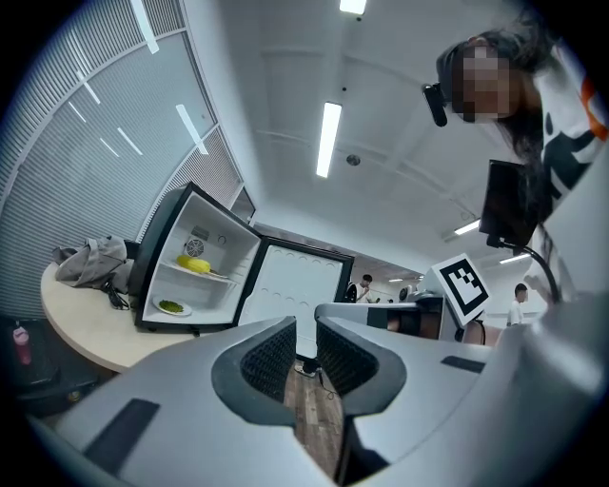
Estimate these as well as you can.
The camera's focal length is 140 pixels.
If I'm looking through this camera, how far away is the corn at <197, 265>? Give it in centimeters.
43.8 centimeters.

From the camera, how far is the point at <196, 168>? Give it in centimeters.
126.8 centimeters.

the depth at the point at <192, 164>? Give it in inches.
46.8 inches.

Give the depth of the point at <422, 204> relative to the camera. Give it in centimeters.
232.8 centimeters.

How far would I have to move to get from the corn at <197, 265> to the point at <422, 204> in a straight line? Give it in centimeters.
338.4 centimeters.

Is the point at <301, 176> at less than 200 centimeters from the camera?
No.

